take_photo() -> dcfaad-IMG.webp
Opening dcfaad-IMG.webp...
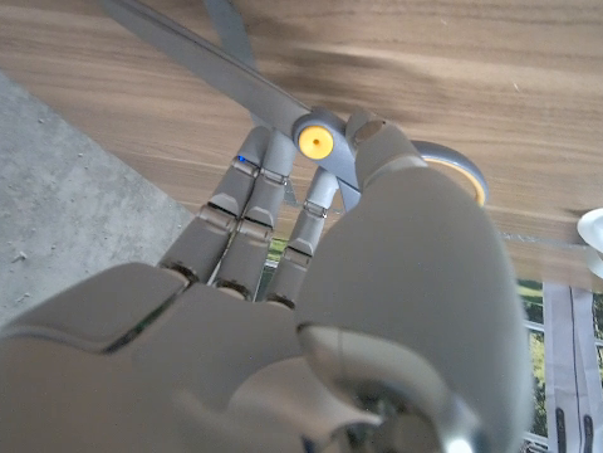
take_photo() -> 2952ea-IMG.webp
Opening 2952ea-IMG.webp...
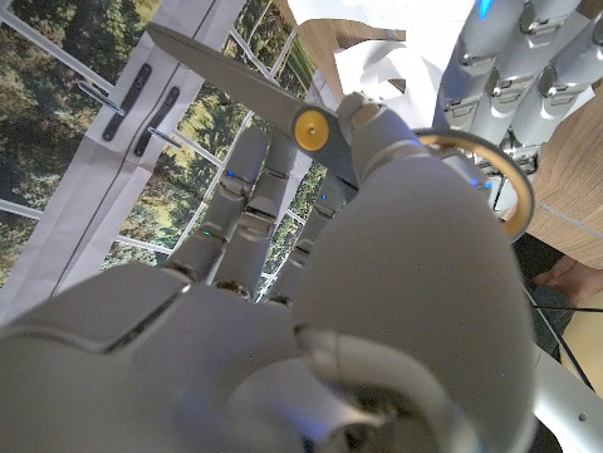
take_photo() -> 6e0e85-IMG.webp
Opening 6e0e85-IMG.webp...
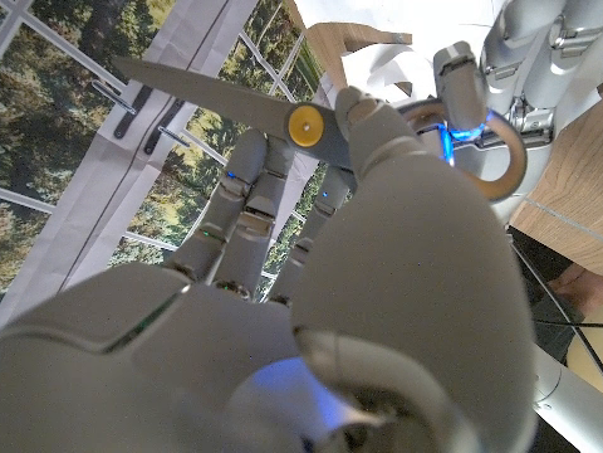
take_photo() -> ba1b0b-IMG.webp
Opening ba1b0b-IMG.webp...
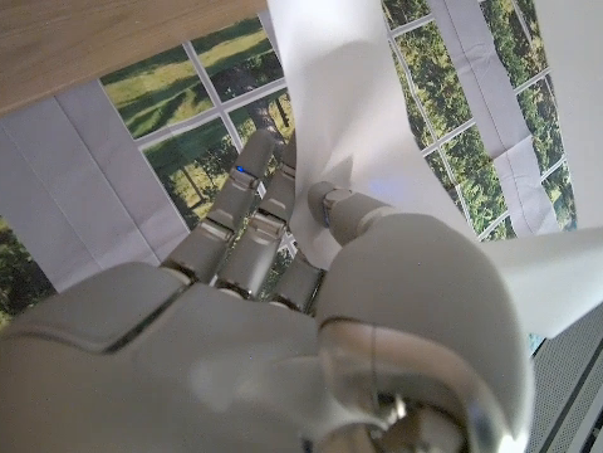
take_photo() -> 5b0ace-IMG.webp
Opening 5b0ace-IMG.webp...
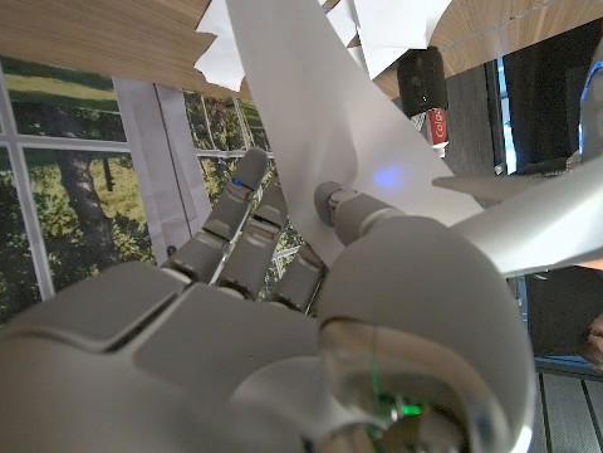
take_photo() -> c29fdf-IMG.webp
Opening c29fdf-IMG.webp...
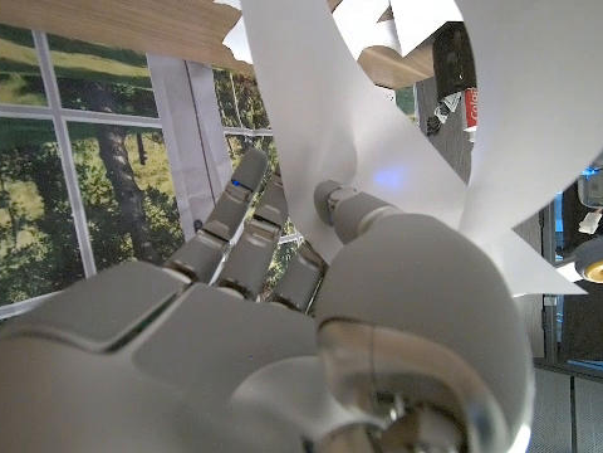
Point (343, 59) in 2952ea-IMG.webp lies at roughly 51.3 cm from the camera.
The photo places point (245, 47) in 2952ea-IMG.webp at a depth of 54.3 cm.
